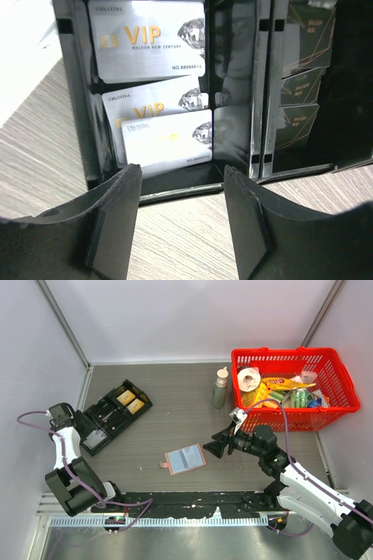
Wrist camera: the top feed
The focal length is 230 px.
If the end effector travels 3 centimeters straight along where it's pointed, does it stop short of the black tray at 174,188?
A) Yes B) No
B) No
